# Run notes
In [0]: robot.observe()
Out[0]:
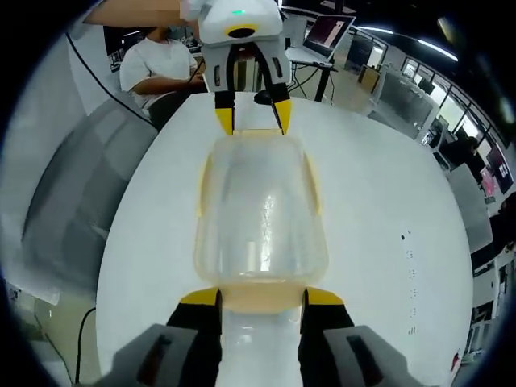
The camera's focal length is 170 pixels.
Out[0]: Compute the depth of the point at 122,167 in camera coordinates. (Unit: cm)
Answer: Approx. 28.7 centimeters
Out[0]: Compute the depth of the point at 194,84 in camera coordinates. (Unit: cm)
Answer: Approx. 65.9 centimeters
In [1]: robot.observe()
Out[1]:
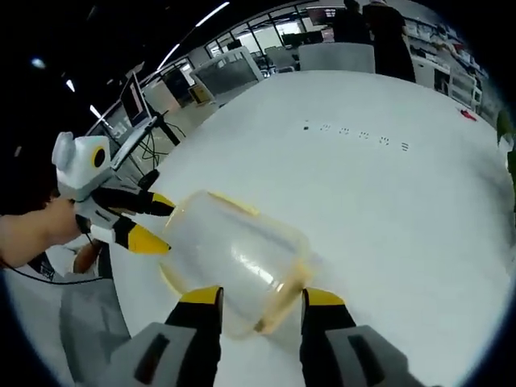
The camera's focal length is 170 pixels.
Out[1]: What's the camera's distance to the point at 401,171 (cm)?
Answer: Approx. 19.0 centimeters
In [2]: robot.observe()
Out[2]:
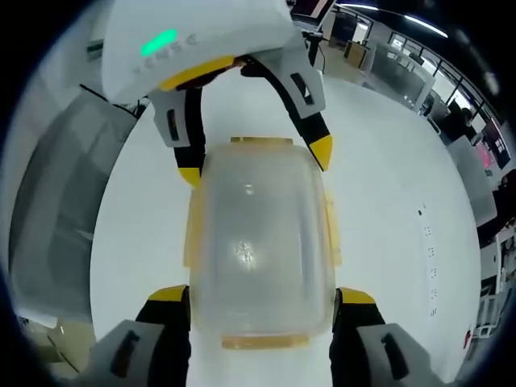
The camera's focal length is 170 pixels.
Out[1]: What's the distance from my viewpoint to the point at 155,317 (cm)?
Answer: Approx. 20.8 centimeters
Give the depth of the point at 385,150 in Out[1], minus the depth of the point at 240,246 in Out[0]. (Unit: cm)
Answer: 4.0 centimeters
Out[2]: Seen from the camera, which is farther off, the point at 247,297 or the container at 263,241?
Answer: The container at 263,241
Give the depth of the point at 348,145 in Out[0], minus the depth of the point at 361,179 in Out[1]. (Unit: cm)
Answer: 17.0 centimeters
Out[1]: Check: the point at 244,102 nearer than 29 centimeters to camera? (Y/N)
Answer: N
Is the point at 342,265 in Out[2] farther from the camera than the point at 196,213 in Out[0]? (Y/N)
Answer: N
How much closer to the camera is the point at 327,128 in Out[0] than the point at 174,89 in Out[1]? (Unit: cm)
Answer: 321.8 centimeters
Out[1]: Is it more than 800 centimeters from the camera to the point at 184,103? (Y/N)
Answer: N
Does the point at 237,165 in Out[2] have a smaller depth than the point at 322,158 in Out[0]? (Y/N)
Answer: Y
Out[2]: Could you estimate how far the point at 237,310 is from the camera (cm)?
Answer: Approx. 12.9 centimeters
